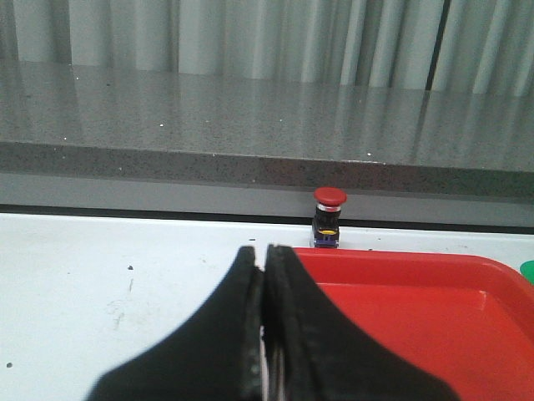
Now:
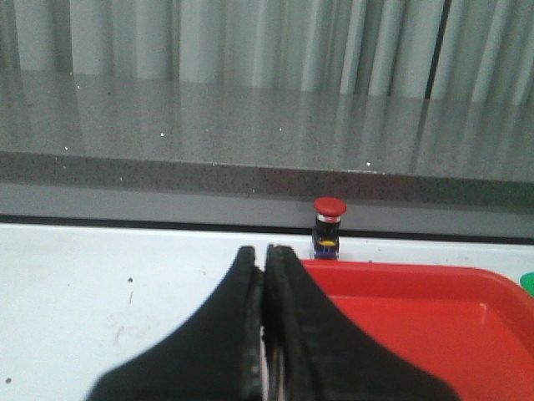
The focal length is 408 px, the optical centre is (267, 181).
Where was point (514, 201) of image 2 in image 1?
[514, 191]
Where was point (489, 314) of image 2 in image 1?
[488, 301]
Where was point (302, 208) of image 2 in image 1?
[302, 198]
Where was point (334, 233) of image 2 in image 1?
[334, 222]
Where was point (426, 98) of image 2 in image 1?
[427, 90]
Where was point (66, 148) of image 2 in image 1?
[65, 138]
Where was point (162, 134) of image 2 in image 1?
[161, 125]
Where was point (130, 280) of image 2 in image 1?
[130, 268]
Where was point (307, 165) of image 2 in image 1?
[307, 155]
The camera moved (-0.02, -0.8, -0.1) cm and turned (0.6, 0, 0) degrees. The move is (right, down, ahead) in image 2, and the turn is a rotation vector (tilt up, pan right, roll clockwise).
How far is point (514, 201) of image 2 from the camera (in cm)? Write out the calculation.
Match in image 1: (514, 191)
Lens distortion: small
Corrected for the turn = (514, 191) rotated by (-0.6, 0, 0) degrees = (514, 195)
Disparity in y = 195 − 201 = -6 px, too small to triangulate
Estimated depth ≈ 54.8 cm
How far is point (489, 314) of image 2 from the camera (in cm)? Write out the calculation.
Match in image 1: (488, 301)
Lens distortion: small
Corrected for the turn = (488, 301) rotated by (-0.6, 0, 0) degrees = (489, 306)
Disparity in y = 306 − 314 = -8 px, too small to triangulate
Estimated depth ≈ 42.0 cm
